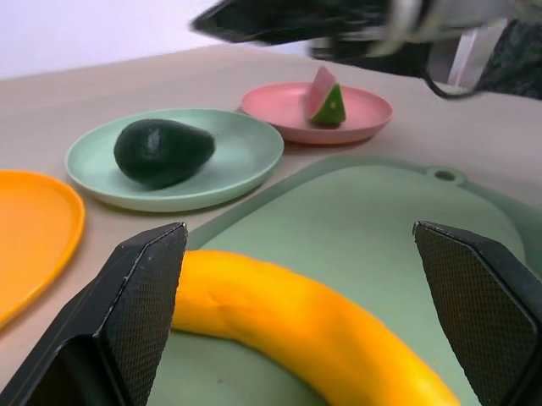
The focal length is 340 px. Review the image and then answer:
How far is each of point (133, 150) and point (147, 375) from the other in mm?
220

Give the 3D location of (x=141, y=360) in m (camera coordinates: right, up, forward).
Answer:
(-0.027, -0.033, 0.068)

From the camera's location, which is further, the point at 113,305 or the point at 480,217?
the point at 480,217

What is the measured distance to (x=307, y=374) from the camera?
0.450ft

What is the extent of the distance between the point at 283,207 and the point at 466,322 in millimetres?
194

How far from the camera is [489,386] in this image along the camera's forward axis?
0.220ft

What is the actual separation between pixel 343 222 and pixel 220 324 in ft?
0.43

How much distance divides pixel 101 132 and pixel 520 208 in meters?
0.40

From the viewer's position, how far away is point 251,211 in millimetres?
261

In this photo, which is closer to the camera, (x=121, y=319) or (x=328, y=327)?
(x=121, y=319)

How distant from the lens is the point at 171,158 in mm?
264

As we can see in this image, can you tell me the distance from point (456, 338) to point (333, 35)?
164 millimetres

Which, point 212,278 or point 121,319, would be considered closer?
point 121,319

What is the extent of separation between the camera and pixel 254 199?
27.5 centimetres

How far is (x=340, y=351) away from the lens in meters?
0.13

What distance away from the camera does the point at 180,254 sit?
9.7 centimetres

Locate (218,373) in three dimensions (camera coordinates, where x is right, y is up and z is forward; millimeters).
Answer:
(-24, -77, 149)

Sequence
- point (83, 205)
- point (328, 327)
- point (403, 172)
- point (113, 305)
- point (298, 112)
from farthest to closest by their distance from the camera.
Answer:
point (298, 112)
point (403, 172)
point (83, 205)
point (328, 327)
point (113, 305)

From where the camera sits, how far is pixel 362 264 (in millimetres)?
214

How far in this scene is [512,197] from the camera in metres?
0.29

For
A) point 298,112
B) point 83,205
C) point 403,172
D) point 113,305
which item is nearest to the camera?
point 113,305

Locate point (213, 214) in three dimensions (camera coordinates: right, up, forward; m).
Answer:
(-0.045, -0.008, 0.255)

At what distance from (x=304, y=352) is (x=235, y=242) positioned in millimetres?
104
